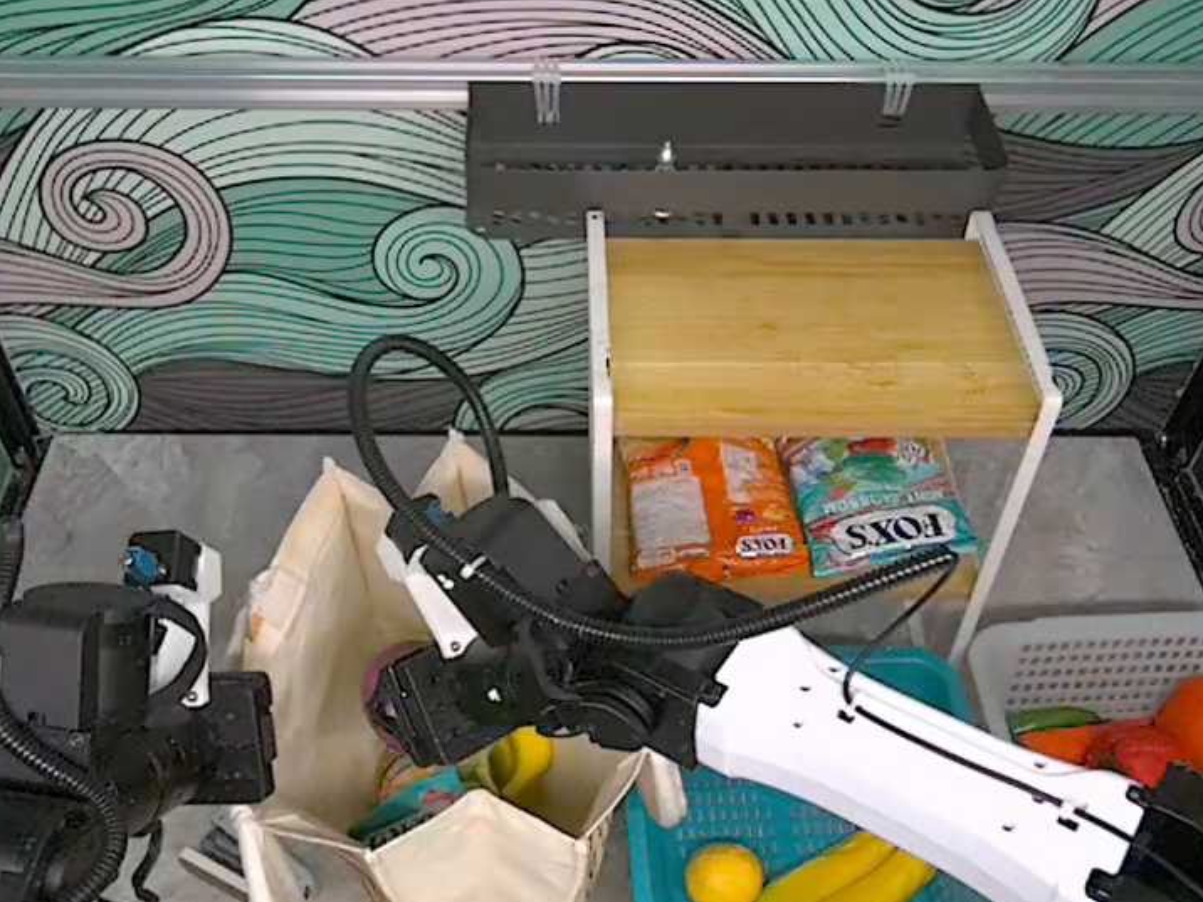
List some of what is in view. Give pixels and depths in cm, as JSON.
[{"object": "white grey stapler", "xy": [215, 854], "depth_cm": 92.4}]
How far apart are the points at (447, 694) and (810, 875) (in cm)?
35.4
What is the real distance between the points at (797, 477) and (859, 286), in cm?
16.0
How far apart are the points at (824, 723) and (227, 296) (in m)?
0.813
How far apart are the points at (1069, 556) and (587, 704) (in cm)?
75.2
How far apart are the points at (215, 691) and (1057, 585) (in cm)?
80.3
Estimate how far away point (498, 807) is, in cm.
66.1
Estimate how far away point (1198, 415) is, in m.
1.228
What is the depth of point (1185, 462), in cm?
127.1
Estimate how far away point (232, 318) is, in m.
1.166
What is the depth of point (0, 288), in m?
1.133
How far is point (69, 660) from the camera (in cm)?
52.4
